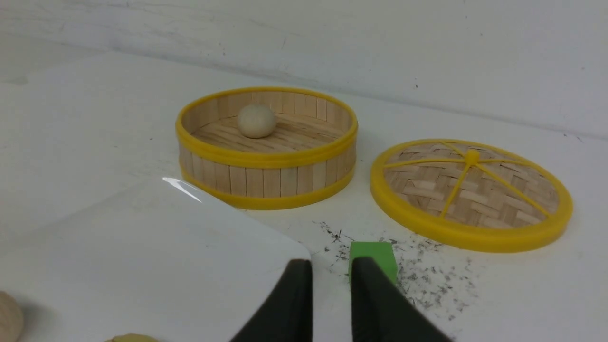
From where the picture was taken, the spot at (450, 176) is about 18.6 inches away.
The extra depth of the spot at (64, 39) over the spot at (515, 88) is 16.4 inches.
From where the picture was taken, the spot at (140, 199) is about 18.5 inches away.
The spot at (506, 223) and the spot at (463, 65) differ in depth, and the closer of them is the spot at (506, 223).
